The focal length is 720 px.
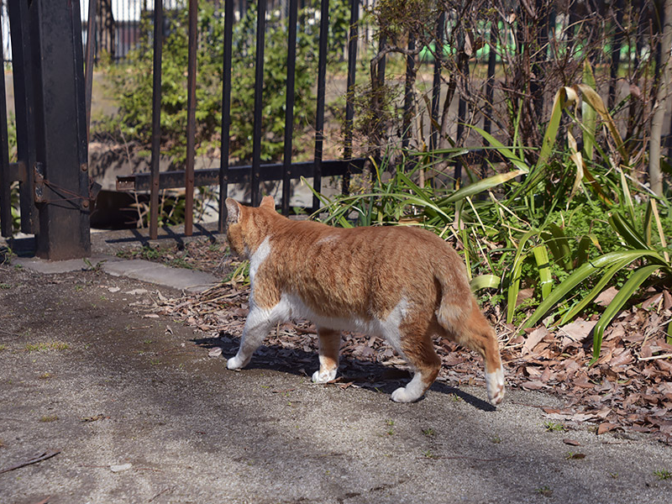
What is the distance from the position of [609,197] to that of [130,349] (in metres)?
2.89

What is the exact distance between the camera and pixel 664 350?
10.9 feet

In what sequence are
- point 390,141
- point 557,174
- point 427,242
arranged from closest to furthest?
point 427,242, point 557,174, point 390,141

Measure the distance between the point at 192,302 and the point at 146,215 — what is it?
4.10 meters

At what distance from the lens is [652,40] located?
183 inches

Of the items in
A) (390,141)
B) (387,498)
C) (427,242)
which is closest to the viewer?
(387,498)

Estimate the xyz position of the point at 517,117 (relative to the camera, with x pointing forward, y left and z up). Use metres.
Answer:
(4.54, -1.15, 0.85)

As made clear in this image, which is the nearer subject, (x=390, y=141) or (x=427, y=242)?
(x=427, y=242)

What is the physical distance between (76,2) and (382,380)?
337 centimetres

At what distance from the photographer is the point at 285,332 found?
3966 mm

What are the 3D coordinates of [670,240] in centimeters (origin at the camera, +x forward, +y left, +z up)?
(419, -196, 7)

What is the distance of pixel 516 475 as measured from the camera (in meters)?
2.36

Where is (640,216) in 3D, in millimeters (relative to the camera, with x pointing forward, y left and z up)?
(4351, -1854, 217)

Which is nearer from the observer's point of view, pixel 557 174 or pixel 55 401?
pixel 55 401

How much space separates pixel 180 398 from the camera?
2.95m

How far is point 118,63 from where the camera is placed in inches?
439

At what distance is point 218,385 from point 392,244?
0.99 metres

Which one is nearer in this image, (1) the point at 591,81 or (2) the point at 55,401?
(2) the point at 55,401

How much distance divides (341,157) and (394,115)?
63cm

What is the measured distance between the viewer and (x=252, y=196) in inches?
217

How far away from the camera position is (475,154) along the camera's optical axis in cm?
531

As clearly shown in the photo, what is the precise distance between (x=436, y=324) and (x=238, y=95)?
6.53 metres

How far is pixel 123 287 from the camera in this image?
15.0ft
